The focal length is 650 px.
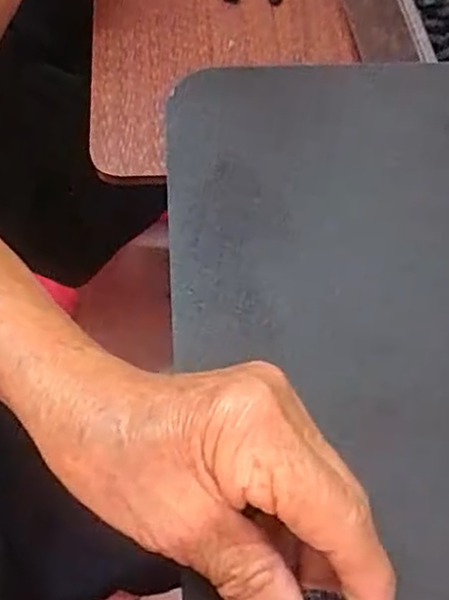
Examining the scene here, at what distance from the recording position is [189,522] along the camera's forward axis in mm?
191

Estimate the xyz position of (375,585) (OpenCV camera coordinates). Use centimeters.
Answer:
(4.4, 8.2, 19.3)

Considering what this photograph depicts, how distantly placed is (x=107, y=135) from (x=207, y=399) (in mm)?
428

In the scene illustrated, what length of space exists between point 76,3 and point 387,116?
395mm

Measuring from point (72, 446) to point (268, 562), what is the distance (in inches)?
2.81

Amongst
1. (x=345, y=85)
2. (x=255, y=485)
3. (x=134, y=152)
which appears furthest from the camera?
(x=134, y=152)

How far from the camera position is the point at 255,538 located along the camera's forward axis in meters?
0.20

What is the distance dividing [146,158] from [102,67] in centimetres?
11.6

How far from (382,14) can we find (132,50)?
245mm

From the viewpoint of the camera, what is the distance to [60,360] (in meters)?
0.23

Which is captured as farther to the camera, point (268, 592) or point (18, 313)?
point (18, 313)

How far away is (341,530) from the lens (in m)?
0.19

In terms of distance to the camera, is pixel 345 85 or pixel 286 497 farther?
pixel 345 85

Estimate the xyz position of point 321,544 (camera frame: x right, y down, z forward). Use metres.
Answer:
(0.028, 0.070, 0.192)

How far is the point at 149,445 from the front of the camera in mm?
196

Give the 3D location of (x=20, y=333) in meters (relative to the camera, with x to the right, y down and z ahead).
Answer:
(-0.075, 0.012, 0.236)

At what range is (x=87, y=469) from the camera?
0.20 meters

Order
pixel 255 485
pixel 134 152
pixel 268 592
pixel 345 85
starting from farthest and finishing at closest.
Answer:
1. pixel 134 152
2. pixel 345 85
3. pixel 268 592
4. pixel 255 485

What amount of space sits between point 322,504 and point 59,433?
86 millimetres

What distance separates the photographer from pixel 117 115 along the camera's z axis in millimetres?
578

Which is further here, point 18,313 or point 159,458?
point 18,313

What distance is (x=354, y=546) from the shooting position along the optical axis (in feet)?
0.63

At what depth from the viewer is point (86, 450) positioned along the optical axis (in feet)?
0.67
